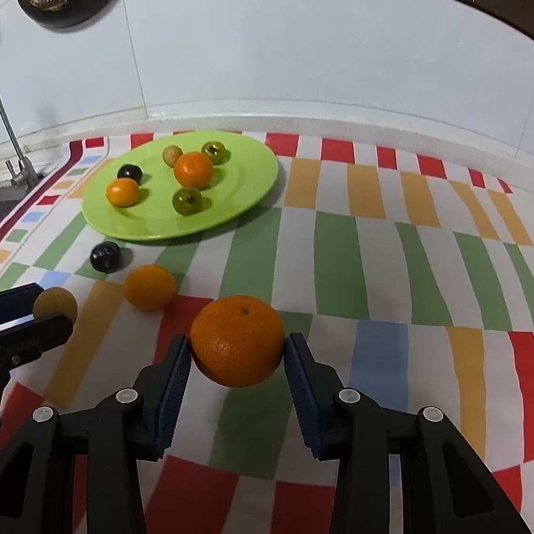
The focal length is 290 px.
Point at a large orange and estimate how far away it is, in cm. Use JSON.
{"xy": [236, 333], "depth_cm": 10.8}
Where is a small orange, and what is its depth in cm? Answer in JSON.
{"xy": [194, 168], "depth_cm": 27.7}
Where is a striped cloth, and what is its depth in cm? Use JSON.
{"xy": [413, 275], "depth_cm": 20.5}
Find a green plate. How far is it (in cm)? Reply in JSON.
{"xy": [247, 175], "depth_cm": 29.8}
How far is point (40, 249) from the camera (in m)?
0.27
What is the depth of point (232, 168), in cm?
31.8
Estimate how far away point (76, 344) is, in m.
0.19
